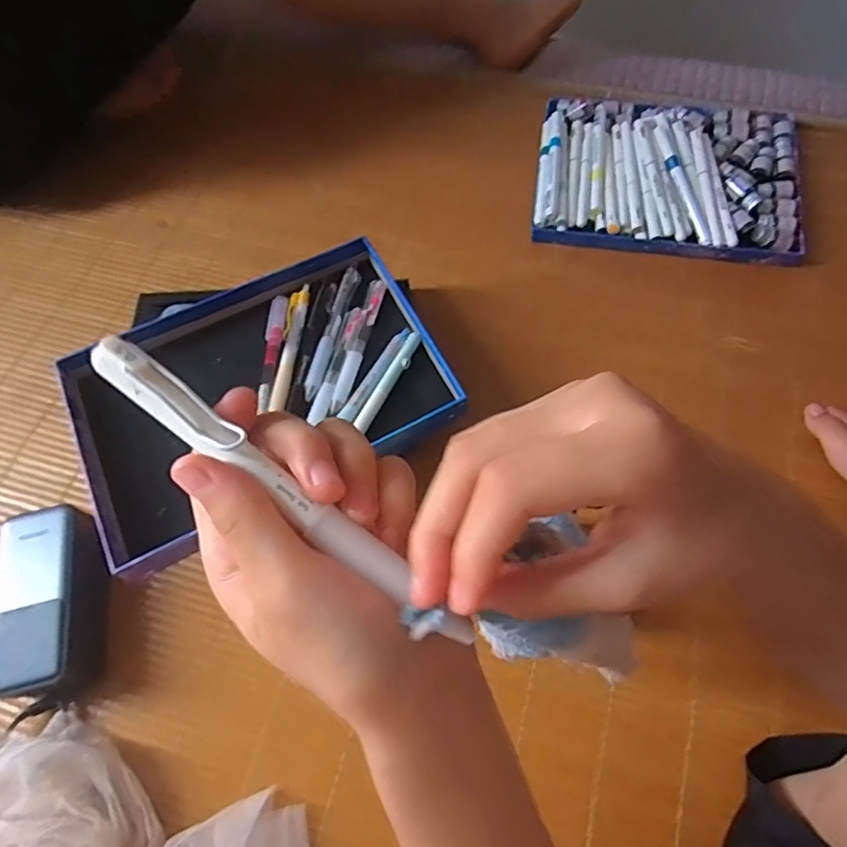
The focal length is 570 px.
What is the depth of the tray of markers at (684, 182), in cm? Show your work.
Opposite edges: (537, 167), (800, 191)
Actual size: about 28.4 cm
Size in the image = sqrt((800 - 537)^2 + (191 - 167)^2) = 264 px
Depth = focal length * actual size / size in the image = 570 * 28.4 / 264 = 61.3 cm
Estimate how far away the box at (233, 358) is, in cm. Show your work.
Opposite edges: (86, 476), (419, 315)
Actual size: about 29.6 cm
Size in the image = sqrt((419 - 86)^2 + (476 - 315)^2) = 370 px
Depth = focal length * actual size / size in the image = 570 * 29.6 / 370 = 45.6 cm
